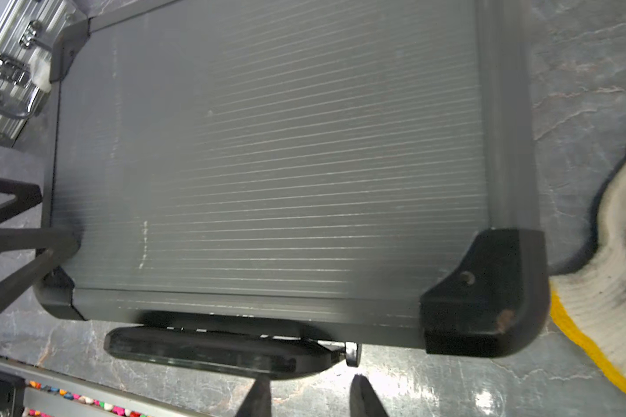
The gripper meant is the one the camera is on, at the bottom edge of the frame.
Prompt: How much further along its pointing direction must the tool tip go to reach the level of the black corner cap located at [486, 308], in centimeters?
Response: 2.2

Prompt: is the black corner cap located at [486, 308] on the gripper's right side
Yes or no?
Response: yes

